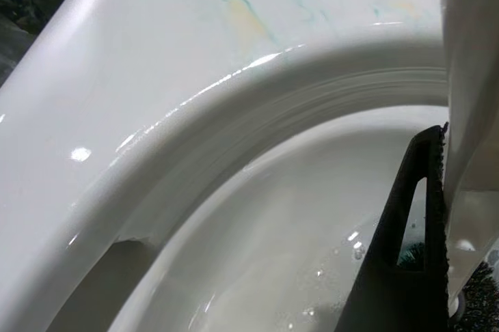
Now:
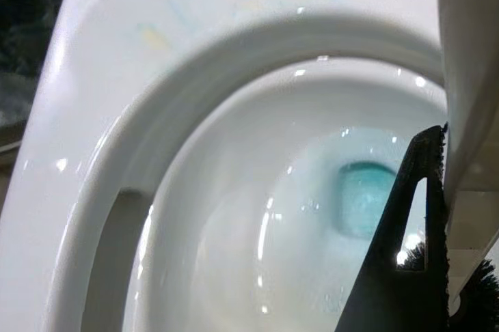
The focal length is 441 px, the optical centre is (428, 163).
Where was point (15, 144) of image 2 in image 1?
out of view
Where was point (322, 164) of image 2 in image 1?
hidden
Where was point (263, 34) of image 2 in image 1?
[406, 52]
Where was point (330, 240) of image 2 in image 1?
out of view
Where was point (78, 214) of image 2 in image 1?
[27, 282]
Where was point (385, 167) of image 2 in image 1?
hidden
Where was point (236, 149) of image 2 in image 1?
[294, 200]
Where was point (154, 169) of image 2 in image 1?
[176, 212]
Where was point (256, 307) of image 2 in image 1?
out of view
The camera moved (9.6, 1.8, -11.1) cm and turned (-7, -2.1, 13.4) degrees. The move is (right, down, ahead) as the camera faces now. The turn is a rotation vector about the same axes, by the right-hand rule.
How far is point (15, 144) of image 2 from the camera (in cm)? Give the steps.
Match in image 1: out of view, so can't triangulate
Depth by eye ≈ 38.3 cm
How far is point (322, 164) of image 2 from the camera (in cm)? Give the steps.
Match in image 1: hidden, so can't triangulate
Depth by eye ≈ 42.8 cm
